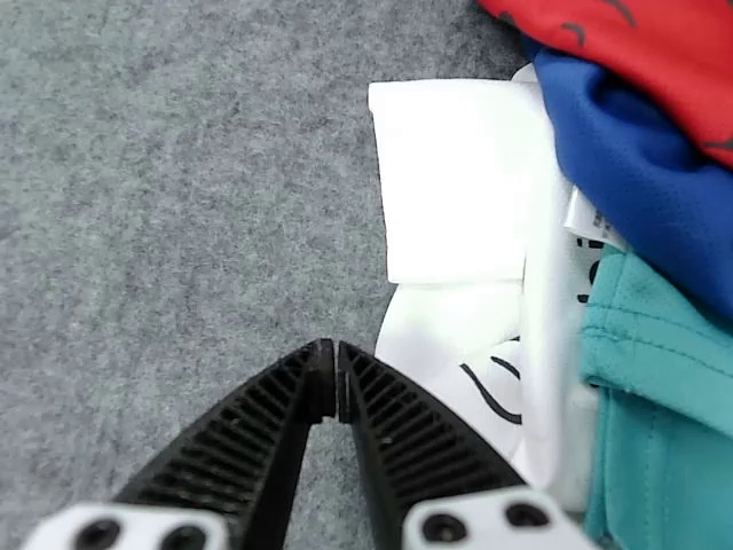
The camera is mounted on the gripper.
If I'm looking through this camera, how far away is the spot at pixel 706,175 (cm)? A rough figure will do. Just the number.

12

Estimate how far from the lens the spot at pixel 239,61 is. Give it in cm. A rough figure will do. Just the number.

19

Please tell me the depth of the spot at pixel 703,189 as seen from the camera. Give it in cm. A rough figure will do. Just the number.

12

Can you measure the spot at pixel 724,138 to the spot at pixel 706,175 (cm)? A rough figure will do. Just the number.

1

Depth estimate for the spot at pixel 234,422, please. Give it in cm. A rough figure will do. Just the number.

10

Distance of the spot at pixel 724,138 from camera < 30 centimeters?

yes

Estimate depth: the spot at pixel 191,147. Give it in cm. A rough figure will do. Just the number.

18

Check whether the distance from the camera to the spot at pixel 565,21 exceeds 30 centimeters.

no

